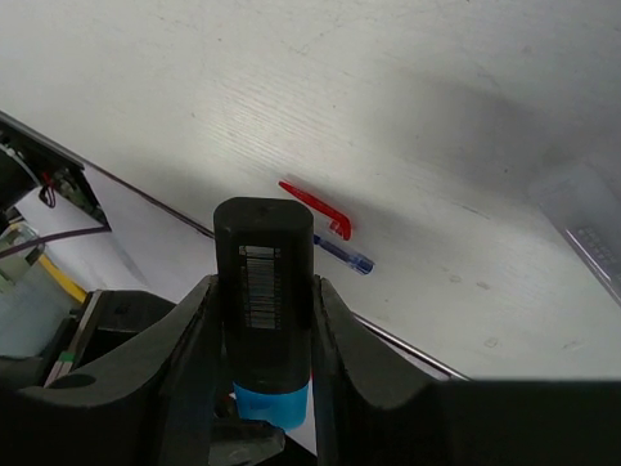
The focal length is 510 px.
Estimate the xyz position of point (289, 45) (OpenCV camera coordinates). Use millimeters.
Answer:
(-9, -80, 214)

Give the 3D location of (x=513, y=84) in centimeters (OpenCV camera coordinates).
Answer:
(6.7, -4.9, 16.9)

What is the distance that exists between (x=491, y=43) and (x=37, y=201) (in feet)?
2.392

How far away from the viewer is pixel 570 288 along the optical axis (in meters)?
0.223

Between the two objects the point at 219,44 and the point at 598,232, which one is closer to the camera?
the point at 598,232

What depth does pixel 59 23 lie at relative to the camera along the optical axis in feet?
1.032

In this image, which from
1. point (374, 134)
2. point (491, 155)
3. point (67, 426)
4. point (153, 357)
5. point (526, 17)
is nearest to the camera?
point (67, 426)

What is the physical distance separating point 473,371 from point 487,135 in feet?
0.627

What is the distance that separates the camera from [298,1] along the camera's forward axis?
0.194 metres

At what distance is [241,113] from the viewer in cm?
27.1

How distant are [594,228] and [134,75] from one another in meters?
0.263

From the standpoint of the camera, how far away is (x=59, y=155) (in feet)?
1.640

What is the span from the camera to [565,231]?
190 mm

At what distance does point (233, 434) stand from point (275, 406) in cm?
1.6

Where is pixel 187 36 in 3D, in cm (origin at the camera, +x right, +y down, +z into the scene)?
(-6.2, -9.9, 25.0)

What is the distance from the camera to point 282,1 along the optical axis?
0.653ft

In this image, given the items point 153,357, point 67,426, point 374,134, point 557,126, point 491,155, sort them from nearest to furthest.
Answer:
point 67,426 < point 153,357 < point 557,126 < point 491,155 < point 374,134

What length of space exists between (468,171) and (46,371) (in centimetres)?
18.5

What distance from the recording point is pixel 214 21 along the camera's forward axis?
230mm

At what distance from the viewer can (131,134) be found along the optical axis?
371mm

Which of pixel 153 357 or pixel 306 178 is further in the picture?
pixel 306 178

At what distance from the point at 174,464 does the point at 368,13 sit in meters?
0.161

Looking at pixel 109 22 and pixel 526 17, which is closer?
pixel 526 17
